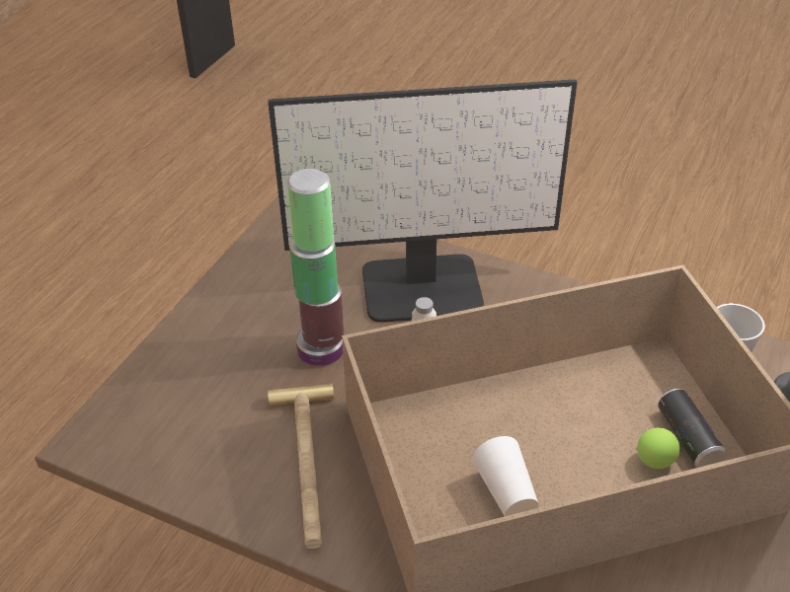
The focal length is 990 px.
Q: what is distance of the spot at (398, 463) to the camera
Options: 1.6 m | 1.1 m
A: 1.6 m
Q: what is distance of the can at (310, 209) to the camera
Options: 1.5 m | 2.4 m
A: 1.5 m
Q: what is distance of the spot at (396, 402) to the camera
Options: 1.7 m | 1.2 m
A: 1.7 m
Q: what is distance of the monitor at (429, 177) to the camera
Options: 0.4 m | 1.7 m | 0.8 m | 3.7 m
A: 1.7 m
